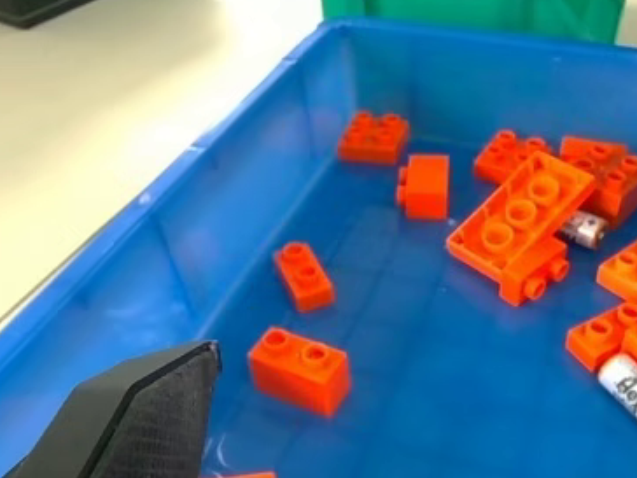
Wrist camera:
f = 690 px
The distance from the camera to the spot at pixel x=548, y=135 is 327 millimetres.
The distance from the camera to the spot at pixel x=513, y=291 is 251 millimetres.
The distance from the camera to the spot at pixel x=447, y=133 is 349 millimetres.
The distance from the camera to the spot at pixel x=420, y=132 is 354 millimetres.
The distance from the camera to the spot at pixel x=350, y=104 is 358 millimetres.
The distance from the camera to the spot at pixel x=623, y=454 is 199 millimetres.
